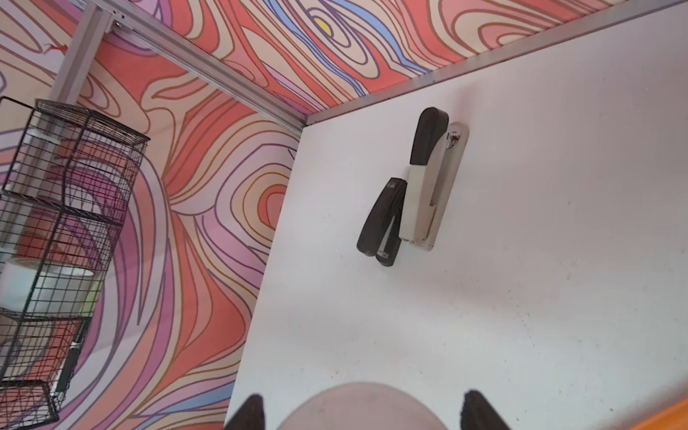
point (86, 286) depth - 45.1 cm.
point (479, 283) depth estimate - 33.8 cm.
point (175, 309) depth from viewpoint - 65.4 cm.
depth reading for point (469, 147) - 39.9 cm.
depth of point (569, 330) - 26.6 cm.
